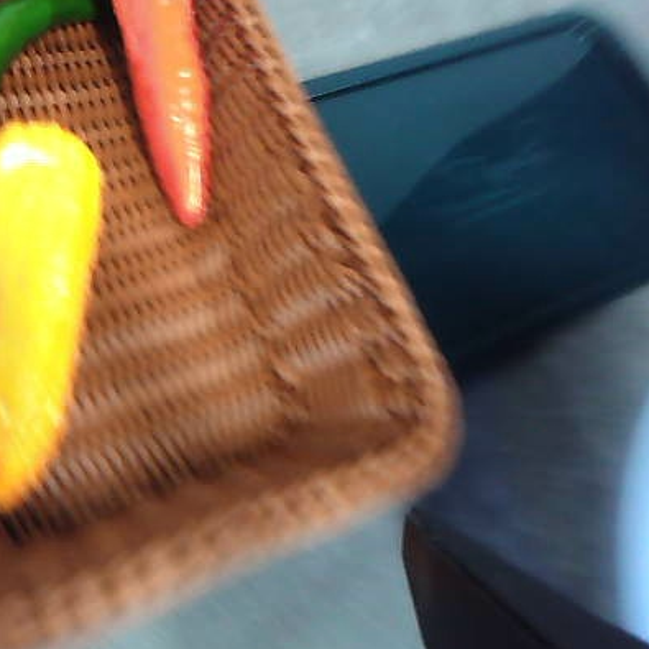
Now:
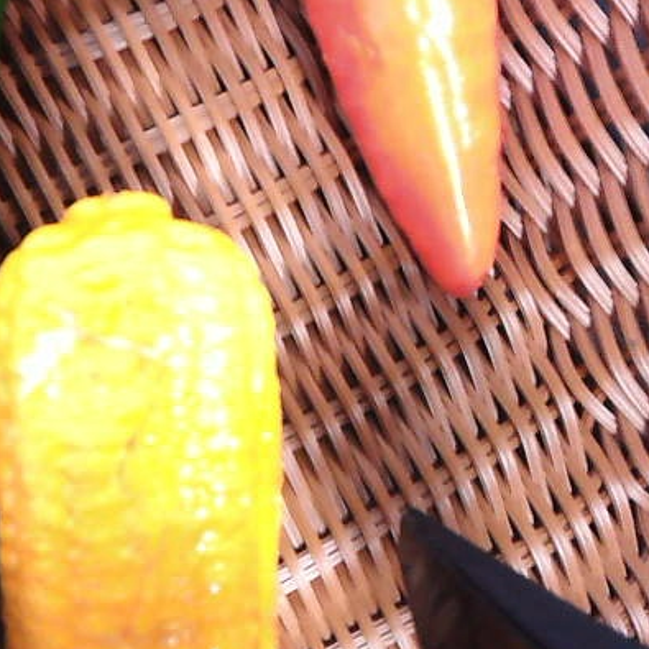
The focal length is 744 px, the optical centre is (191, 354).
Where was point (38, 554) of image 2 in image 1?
out of view
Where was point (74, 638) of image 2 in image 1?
[0, 263]
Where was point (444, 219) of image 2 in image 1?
[182, 185]
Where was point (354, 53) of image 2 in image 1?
[150, 111]
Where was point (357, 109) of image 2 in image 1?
[150, 135]
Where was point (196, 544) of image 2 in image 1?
[56, 237]
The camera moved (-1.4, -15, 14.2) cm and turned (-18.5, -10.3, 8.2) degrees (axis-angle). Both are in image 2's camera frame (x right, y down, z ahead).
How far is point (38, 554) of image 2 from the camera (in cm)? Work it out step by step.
In image 1: out of view, so can't triangulate
Estimated depth ≈ 10.9 cm
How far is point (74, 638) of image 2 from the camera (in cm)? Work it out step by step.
In image 1: (0, 263)
Lens distortion: small
With the camera's turn undone = (0, 263) rotated by (18.5, 10.3, -8.2) degrees = (98, 29)
Disparity in y = 29 - 638 = -609 px
Pixels from centre = 29 - 354 = -325 px
Depth = (focal length × move down - pixels from centre × move ahead) / disparity = (744 × (-15) - (-325) × 14.2) / (-609) = (-11160 - (-4615)) / (-609) = -6545 / (-609) = 10.7 cm
